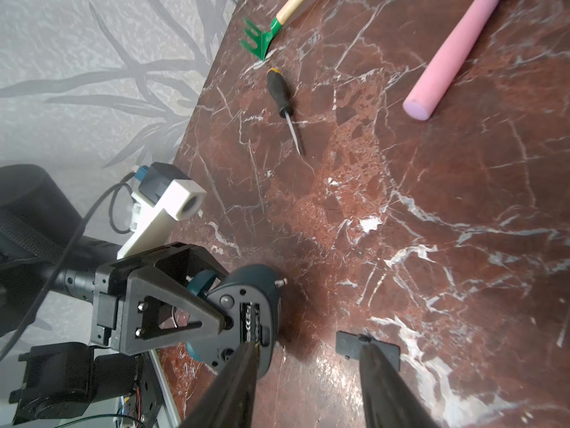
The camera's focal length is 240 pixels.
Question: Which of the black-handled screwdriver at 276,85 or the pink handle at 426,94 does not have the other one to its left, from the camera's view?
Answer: the black-handled screwdriver

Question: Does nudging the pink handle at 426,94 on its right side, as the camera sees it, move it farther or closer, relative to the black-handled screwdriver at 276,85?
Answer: closer

